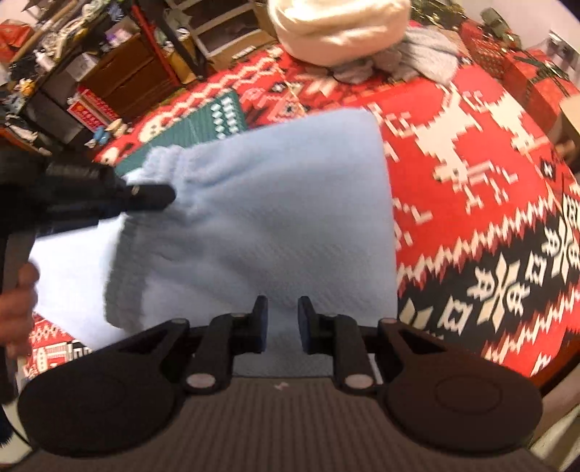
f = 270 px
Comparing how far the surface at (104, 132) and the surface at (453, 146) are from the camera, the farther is the surface at (104, 132).
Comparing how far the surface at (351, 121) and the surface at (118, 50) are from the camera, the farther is the surface at (118, 50).
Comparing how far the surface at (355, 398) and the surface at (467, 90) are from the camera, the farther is the surface at (467, 90).
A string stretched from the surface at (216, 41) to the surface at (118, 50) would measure 25 in.
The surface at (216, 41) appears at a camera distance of 54 in.
